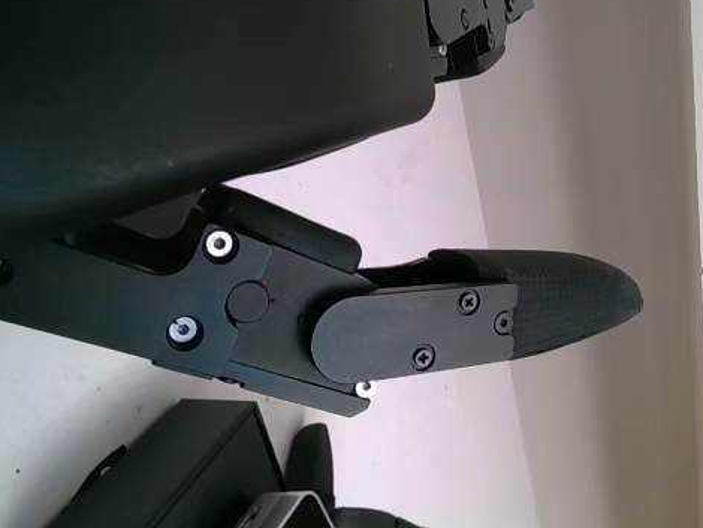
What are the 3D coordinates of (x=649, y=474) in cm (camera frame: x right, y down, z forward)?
(31.2, 22.0, 60.4)

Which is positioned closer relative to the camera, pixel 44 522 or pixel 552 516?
pixel 44 522

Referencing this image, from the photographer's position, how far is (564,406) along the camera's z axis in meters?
0.600

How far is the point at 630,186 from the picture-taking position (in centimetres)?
47.1

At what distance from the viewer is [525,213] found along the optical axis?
1.680 feet

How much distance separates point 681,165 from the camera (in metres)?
0.447

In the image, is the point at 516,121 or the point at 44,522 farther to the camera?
the point at 516,121

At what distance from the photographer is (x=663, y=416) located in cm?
56.5

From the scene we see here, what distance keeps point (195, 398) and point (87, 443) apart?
4.3 cm

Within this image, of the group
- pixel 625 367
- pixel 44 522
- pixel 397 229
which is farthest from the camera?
pixel 625 367

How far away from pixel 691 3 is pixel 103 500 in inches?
17.86

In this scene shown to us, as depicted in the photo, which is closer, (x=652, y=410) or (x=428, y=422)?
(x=428, y=422)

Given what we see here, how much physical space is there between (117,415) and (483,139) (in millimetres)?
387

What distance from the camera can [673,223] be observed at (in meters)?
0.470

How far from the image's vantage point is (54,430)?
0.173m

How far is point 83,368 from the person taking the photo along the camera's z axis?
0.180 m

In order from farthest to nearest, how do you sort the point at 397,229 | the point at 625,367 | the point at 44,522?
the point at 625,367 > the point at 397,229 > the point at 44,522

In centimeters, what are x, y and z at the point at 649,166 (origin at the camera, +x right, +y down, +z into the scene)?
(24.1, -7.8, 45.7)

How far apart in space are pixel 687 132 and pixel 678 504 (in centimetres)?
40.7

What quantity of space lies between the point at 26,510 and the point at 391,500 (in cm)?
22.5

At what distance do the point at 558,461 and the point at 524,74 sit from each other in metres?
0.419

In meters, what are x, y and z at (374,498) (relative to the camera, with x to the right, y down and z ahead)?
(0.013, 0.130, 0.330)

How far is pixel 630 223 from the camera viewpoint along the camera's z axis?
1.590ft
